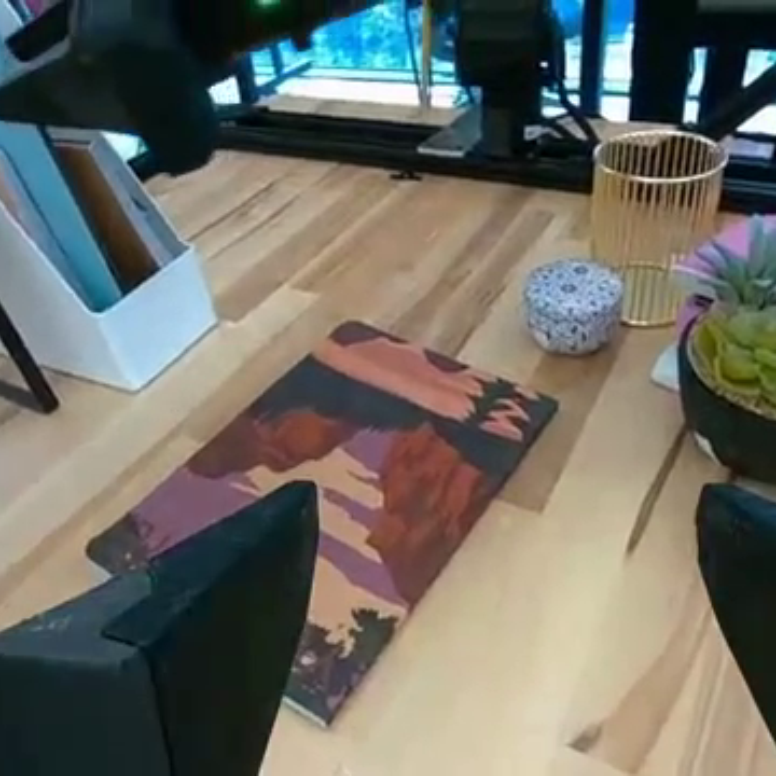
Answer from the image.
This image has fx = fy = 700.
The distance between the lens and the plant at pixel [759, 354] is 0.319 m.
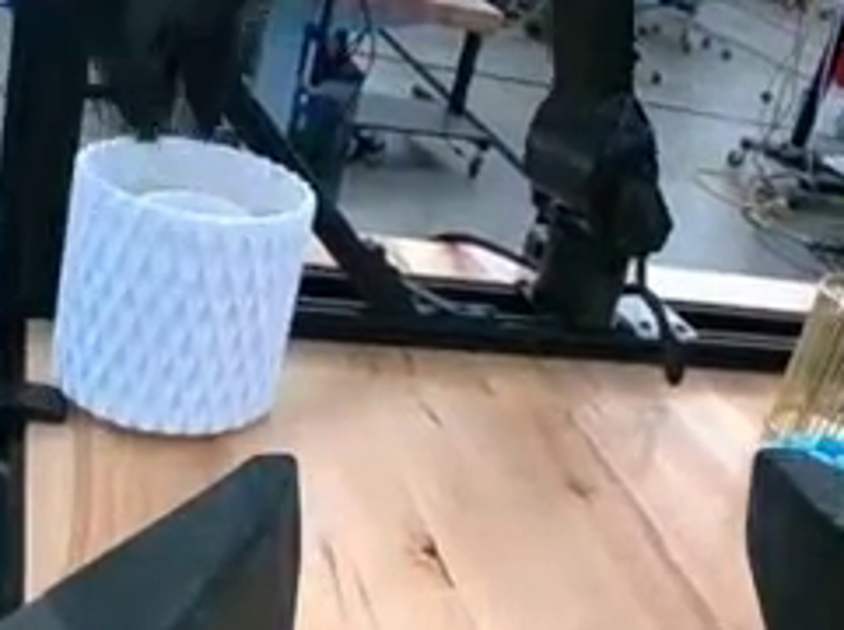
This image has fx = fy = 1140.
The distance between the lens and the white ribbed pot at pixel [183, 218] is 0.515 m.
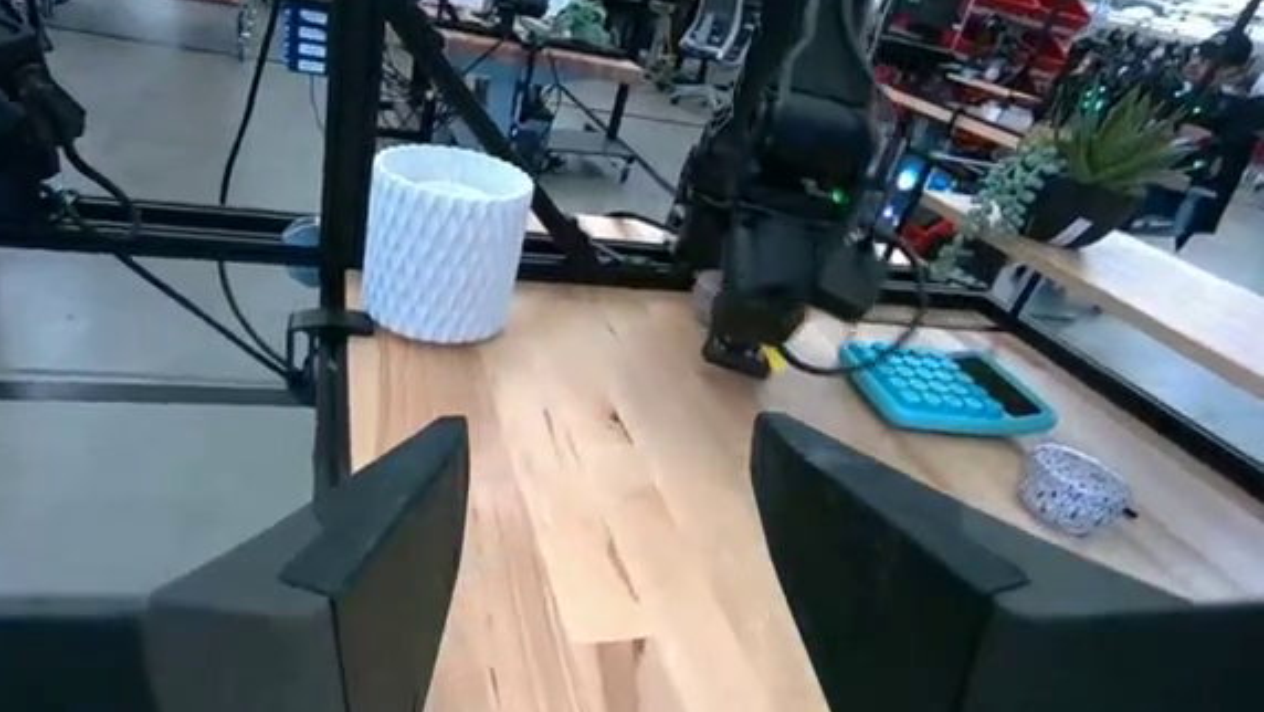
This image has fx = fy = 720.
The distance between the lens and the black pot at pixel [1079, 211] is 0.577 m.
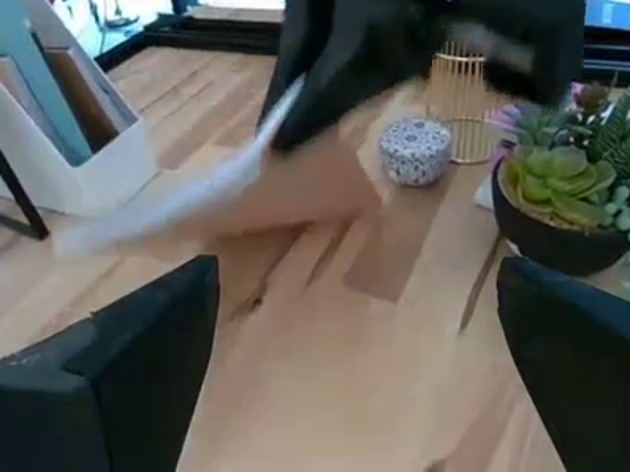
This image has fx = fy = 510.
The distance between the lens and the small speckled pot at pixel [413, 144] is 0.450 m.
